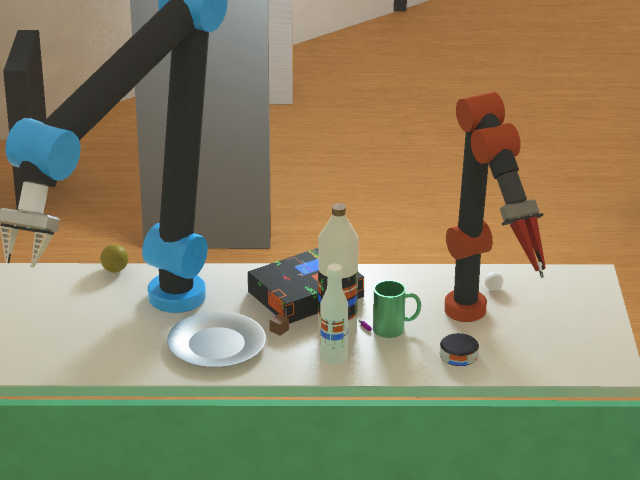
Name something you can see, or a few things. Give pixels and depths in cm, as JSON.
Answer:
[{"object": "can", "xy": [459, 349], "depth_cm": 384.3}, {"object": "plate", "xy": [216, 339], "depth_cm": 392.7}]

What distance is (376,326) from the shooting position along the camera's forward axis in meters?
3.943

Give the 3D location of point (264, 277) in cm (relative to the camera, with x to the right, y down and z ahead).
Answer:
(-12.8, 8.6, 405.3)

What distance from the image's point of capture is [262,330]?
155.02 inches

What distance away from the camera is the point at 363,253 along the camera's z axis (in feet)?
18.041

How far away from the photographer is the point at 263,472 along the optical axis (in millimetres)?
3494

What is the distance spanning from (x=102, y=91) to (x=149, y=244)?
0.502 metres

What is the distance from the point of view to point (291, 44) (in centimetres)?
626.2

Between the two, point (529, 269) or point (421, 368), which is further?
point (529, 269)

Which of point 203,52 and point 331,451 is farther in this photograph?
point 203,52

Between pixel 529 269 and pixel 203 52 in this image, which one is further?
pixel 529 269

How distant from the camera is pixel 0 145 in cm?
610.6

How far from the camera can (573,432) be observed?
3.445m

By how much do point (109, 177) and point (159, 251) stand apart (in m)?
1.982

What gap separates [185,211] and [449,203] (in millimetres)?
1969

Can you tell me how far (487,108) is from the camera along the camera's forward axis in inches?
146.61

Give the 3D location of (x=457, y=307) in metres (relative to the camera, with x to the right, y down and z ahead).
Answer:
(0.311, 0.153, 3.987)

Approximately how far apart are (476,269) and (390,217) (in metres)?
1.748
